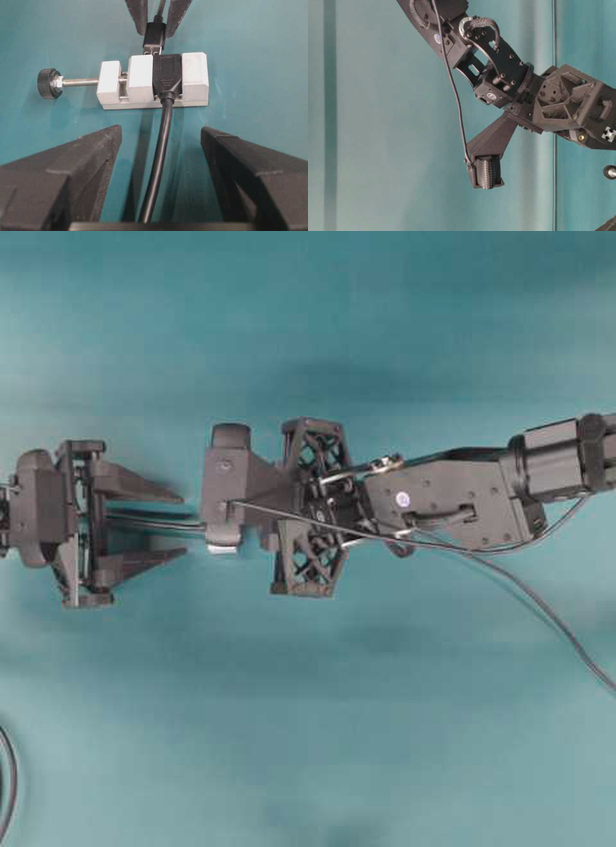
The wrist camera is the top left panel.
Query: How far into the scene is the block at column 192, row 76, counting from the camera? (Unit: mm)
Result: 159 millimeters
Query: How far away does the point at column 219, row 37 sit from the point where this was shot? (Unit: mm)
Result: 205 millimeters
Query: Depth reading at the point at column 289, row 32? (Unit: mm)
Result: 200 millimeters
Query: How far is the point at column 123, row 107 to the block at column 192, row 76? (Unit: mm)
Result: 45 millimeters
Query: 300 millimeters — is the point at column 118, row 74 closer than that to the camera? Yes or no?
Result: yes
